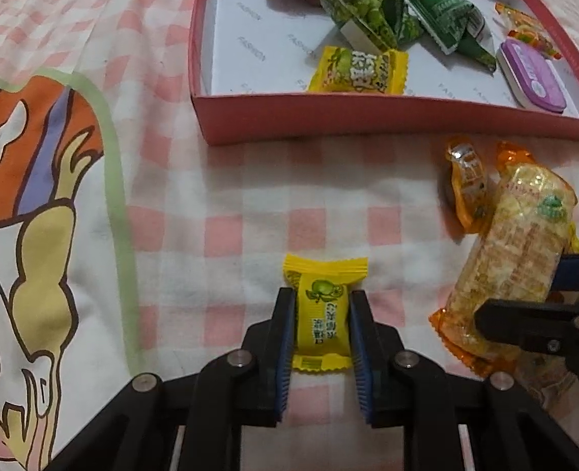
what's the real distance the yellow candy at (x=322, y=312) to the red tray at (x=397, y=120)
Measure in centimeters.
Approximately 8.3 cm.
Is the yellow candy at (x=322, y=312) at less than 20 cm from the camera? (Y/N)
Y.
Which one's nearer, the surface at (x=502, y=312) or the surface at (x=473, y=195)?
The surface at (x=502, y=312).
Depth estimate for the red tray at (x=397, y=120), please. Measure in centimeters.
Approximately 11.8 cm.
